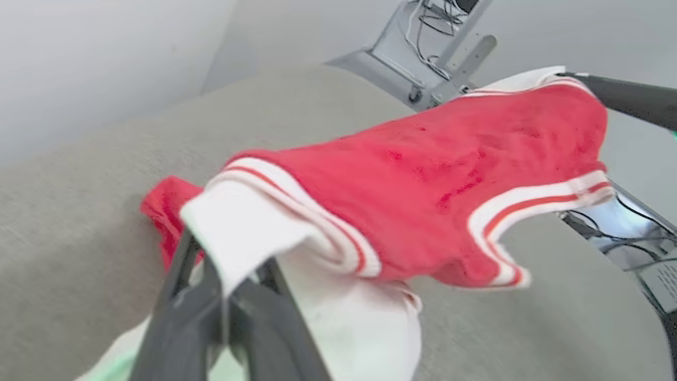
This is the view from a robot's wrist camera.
pixel <114, 235> observed depth	29.5 centimeters
closer: pixel <9, 262> or pixel <51, 181>	pixel <9, 262>
larger camera distance pixel <525, 326> or pixel <2, 223>	pixel <525, 326>
pixel <56, 280> camera depth	25.5 centimeters
depth of pixel <108, 280>	27.2 centimeters
